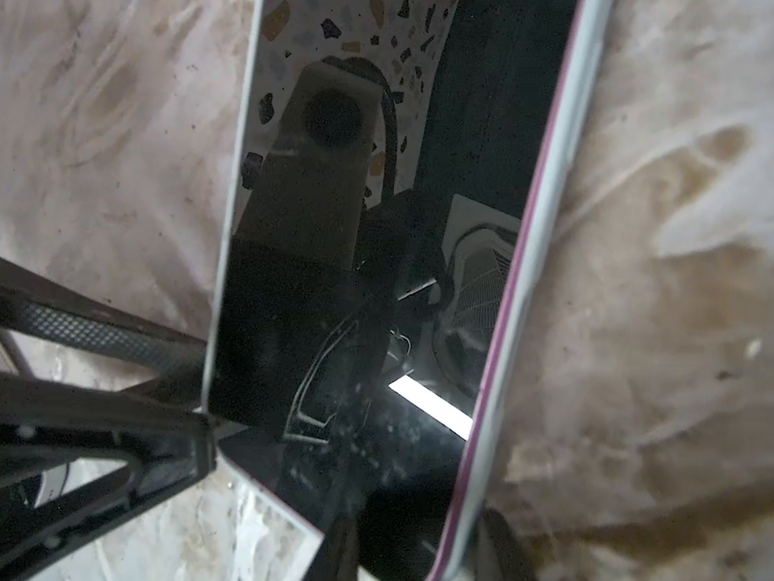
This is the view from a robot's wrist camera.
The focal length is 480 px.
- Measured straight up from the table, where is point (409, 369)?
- 0.0 inches
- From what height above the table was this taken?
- 3.5 inches
